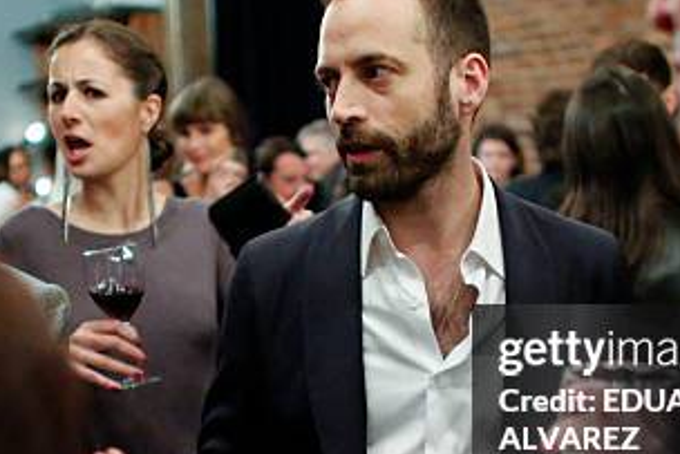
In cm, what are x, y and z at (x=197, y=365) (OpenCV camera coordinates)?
(-31, 30, 232)

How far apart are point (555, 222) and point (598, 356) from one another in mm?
274

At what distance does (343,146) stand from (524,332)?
0.41m

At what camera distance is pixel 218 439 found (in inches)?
66.8

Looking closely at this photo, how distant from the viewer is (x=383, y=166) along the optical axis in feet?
5.60

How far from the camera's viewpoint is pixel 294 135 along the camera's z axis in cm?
883

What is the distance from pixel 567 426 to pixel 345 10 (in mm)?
779

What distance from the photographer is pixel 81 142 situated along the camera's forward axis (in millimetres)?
2474

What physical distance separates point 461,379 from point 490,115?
6384 mm

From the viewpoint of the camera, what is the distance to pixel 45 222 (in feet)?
8.00

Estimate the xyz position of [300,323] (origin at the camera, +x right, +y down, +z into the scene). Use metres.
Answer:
(-0.06, 0.15, 1.66)

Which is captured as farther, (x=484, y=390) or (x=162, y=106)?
(x=162, y=106)

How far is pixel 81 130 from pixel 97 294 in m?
0.51

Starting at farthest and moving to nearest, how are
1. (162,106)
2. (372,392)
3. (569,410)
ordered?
(162,106), (372,392), (569,410)

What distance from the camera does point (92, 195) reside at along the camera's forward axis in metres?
2.50

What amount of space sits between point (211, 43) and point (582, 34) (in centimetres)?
291

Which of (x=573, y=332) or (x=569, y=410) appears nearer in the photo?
(x=569, y=410)

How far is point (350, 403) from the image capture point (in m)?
1.59

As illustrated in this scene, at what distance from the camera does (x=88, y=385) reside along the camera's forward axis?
2.10m

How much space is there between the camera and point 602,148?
2.66m

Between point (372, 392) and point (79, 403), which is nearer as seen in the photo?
point (79, 403)

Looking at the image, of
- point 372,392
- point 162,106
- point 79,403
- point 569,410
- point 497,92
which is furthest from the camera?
point 497,92

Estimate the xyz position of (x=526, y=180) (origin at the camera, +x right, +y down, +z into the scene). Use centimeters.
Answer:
(71, -18, 402)
